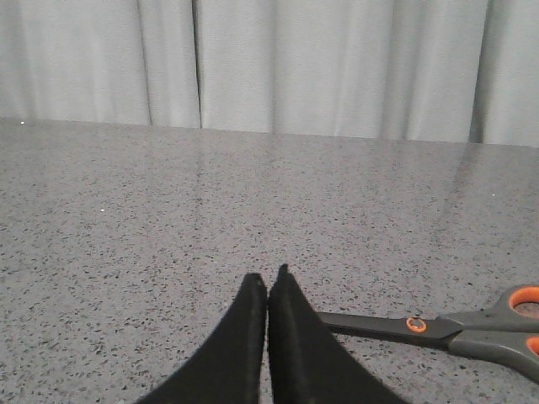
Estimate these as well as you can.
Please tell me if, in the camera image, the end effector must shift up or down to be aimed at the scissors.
down
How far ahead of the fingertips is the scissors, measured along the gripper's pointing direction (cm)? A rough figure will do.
~8 cm
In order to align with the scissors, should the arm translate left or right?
right
